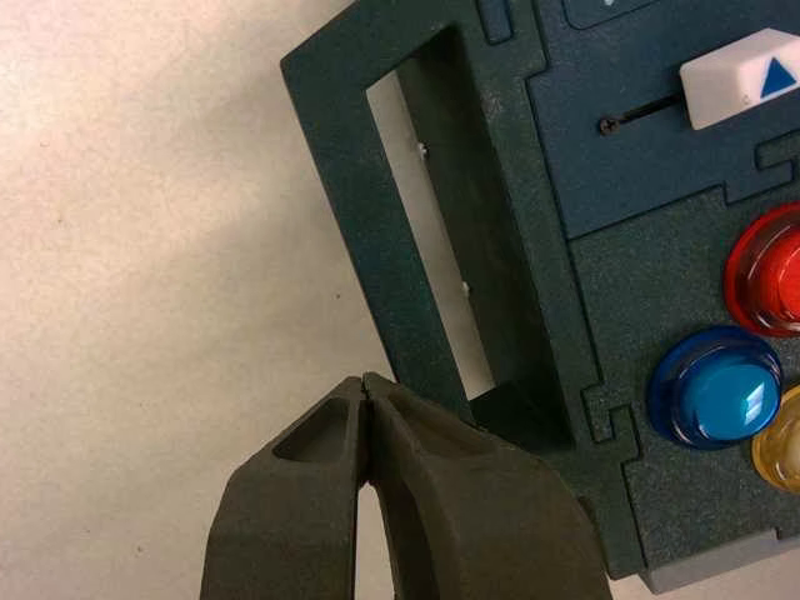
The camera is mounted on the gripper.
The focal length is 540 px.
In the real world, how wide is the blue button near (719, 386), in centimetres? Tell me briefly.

Just about 3.0 cm.

